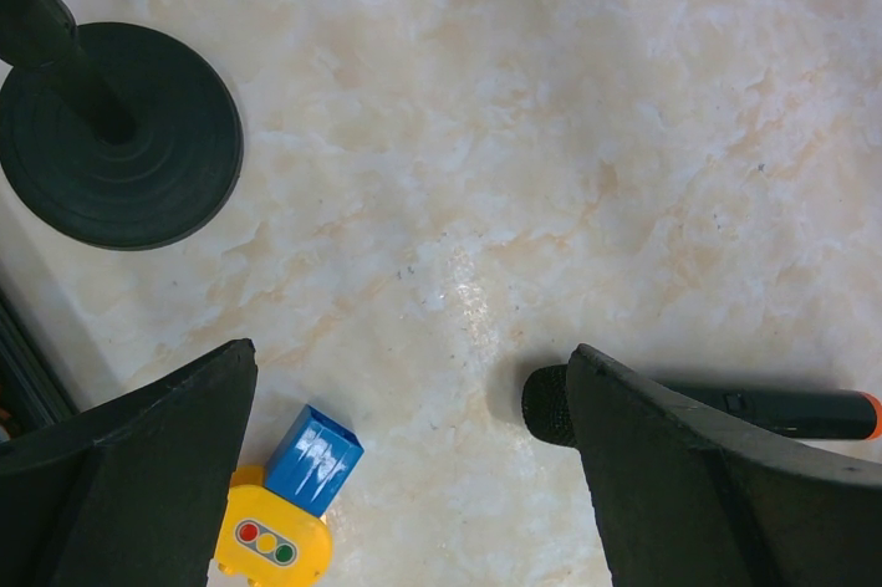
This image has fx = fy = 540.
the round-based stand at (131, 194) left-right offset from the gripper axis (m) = left by 0.13
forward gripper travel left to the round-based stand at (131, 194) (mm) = 114
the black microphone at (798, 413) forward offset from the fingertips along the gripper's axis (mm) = 67
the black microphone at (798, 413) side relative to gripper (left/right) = right
